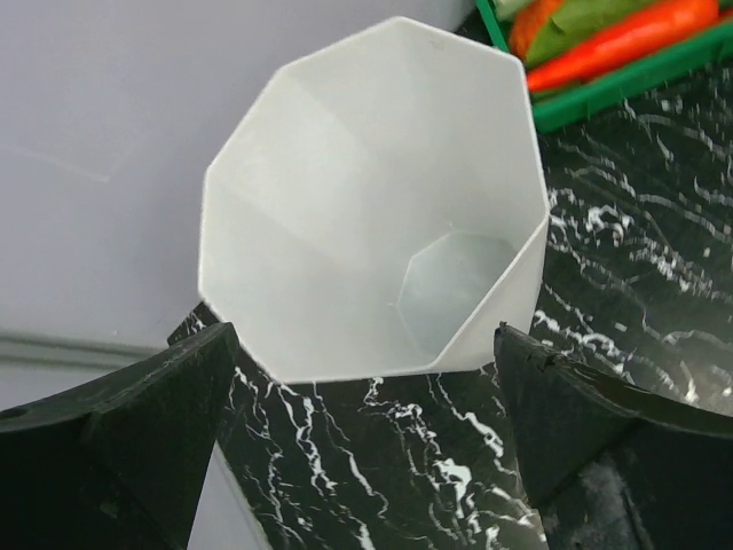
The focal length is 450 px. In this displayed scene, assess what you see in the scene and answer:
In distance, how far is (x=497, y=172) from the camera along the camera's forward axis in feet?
1.173

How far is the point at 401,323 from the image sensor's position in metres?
0.525

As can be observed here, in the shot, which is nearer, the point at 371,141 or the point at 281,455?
the point at 371,141

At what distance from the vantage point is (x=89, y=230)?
19.24 inches

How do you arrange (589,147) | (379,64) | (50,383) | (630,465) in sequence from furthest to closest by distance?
(50,383)
(589,147)
(379,64)
(630,465)

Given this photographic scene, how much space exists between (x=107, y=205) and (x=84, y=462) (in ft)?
1.584

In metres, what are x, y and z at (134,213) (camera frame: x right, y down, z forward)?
(-0.268, -0.075, 0.508)

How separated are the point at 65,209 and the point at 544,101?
0.512 meters

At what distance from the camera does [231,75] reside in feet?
1.526

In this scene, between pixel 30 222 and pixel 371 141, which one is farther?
pixel 30 222

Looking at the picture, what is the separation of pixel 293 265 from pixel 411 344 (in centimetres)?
19.9

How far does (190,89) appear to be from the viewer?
1.476 ft

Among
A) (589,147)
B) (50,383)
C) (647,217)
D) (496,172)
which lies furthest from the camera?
(50,383)

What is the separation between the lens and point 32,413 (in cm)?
7.8

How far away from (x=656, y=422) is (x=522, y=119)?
0.630 feet

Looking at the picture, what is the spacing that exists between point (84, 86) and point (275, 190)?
21.2cm

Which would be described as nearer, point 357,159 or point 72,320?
point 357,159

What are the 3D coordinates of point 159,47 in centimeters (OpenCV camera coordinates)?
(-19.1, -21.3, 40.6)

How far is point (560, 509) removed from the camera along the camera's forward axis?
4.02 inches

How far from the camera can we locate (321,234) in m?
0.403

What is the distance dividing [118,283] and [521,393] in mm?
565

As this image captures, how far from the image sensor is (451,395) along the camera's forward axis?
1.581 feet

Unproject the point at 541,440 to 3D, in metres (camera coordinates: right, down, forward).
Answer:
(0.043, 0.040, 0.111)
